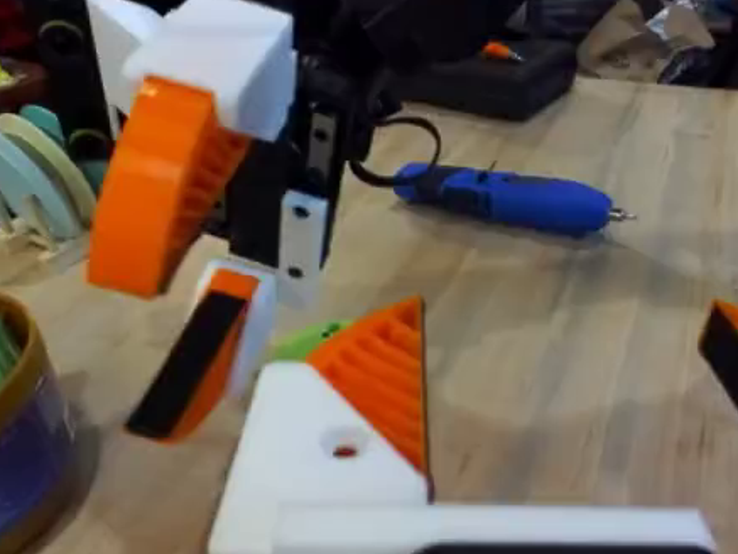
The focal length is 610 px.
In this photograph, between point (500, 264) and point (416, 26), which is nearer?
point (416, 26)

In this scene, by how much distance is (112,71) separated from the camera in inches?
12.42

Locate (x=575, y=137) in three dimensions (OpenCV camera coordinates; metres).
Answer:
(0.247, -0.167, 0.721)

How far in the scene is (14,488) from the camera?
308mm

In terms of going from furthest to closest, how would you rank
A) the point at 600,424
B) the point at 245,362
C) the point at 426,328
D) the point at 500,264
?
the point at 500,264
the point at 426,328
the point at 600,424
the point at 245,362

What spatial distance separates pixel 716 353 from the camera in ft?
0.51

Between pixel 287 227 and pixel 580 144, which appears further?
pixel 580 144

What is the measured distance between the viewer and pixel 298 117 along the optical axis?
25.3 cm

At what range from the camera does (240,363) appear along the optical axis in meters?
0.28

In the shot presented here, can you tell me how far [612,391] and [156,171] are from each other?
32.3 cm

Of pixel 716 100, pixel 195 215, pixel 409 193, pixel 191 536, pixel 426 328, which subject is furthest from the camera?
pixel 716 100

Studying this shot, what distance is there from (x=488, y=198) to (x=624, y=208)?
139mm

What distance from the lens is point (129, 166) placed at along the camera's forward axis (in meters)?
0.16

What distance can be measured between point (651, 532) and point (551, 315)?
383 millimetres

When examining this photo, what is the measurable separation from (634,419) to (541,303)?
0.414 ft

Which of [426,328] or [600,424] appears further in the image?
[426,328]

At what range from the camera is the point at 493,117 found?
2.568 ft

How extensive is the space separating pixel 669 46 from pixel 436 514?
1.66m

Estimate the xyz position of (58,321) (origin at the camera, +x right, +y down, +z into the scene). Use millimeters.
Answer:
(-241, 35, 502)

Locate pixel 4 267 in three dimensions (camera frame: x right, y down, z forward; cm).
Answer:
(-32.1, -0.8, 57.5)

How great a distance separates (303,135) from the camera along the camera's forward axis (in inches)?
10.15

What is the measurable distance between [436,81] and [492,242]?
13.28 inches

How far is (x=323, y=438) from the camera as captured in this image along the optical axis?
0.12 m
